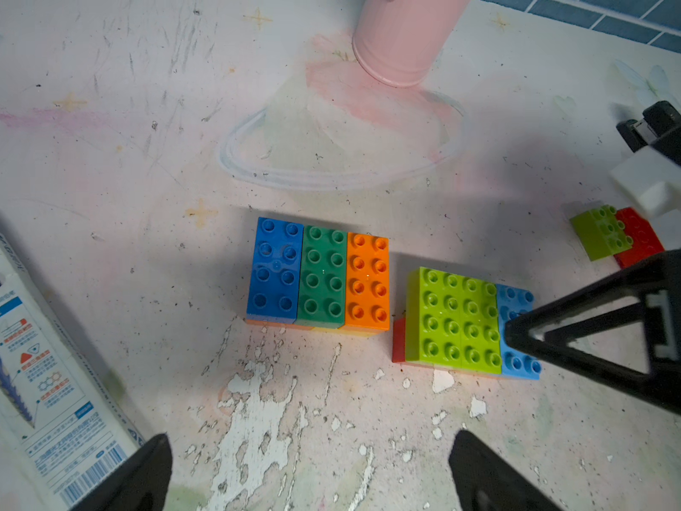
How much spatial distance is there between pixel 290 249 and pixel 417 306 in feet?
0.323

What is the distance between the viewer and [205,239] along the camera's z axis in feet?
0.714

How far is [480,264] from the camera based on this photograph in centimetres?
28.6

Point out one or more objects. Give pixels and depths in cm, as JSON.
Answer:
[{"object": "lime-and-blue slab", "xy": [456, 323], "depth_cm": 20.8}, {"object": "blue-green-orange slab", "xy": [319, 276], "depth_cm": 19.4}]

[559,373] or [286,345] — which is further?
[559,373]

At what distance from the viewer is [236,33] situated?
29.5cm

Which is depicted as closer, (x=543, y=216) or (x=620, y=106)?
(x=543, y=216)

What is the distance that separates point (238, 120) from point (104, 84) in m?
0.115

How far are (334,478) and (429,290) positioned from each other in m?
0.139

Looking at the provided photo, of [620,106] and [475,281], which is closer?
[475,281]

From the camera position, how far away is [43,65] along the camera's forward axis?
0.744 feet

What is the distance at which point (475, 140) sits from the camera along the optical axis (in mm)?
340

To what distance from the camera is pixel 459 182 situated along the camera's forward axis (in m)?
0.313

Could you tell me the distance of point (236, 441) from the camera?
17.9 centimetres

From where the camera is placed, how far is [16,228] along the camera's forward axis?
7.14 inches

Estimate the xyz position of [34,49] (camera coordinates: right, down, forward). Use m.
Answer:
(-0.261, -0.165, 0.229)

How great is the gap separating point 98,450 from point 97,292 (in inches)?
3.75

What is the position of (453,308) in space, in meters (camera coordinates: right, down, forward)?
(0.080, 0.037, 0.214)
